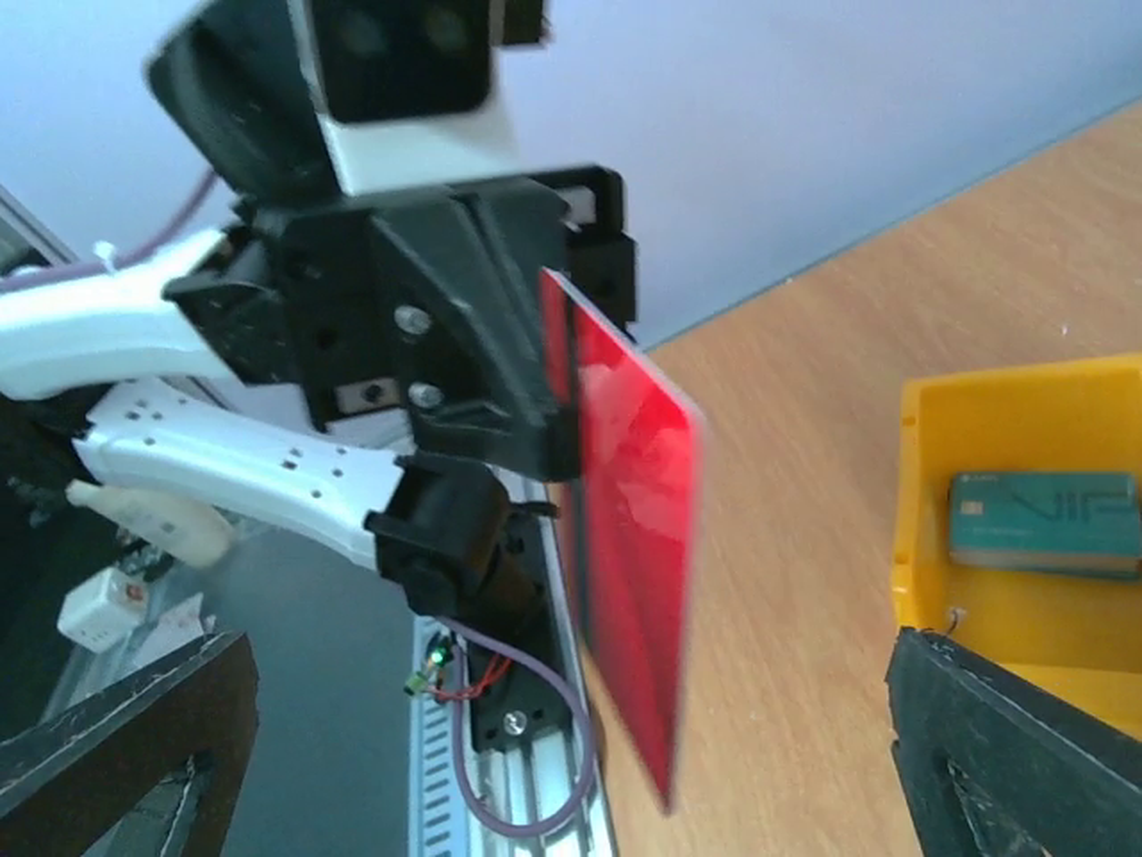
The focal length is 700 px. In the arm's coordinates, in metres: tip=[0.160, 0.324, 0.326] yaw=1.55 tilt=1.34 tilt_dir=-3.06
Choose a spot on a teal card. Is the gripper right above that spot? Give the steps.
Teal card: pixel (1042, 522)
Going straight down, the gripper lands at: (655, 771)
Offset right in the image ~ 0.150 m
Offset up in the image ~ 0.204 m
Image right, in the arm's axes = (cos(yaw), sin(yaw)) = (cos(1.55), sin(1.55)) = (0.021, 1.000)
Image up, in the arm's axes = (-sin(yaw), cos(yaw)) = (-1.000, 0.021)
Move = offset right * image right + offset up * image up = 0.150 * (0.021, 1.000) + 0.204 * (-1.000, 0.021) = (-0.201, 0.154) m
Target = tip + move = (0.160, 0.324) + (-0.201, 0.154) = (-0.041, 0.478) m
Distance to move = sqrt((-0.201)**2 + 0.154**2) = 0.253 m
Lined up (within 0.02 m)? 0.253 >= 0.02, so no
